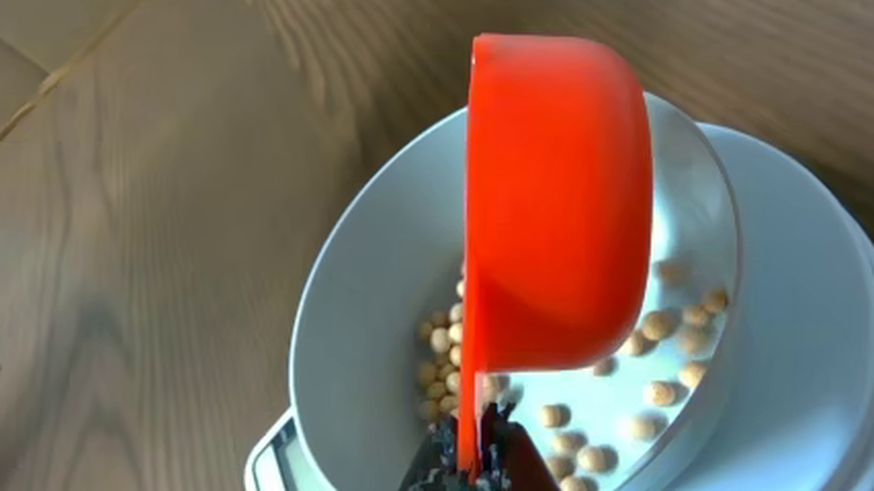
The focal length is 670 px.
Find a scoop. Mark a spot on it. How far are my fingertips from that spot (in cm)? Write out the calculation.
Where the fingertips would meet: at (454, 488), depth ≈ 9.5 cm
Scoop: at (559, 164), depth ≈ 9.9 cm
Forward = object depth - fingertip depth = 9.9 - 9.5 = 0.4 cm
Right of the fingertips ≈ 1.6 cm
Down from the fingertips ≈ -4.7 cm
Distance = √(forward² + right² + down²) = √(0.4² + 1.6² + (-4.7)²) = 5.0 cm
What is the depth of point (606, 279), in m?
0.099
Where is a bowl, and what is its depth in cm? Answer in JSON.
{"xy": [383, 279], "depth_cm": 20.4}
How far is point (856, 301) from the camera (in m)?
0.154
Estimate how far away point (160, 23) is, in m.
0.701
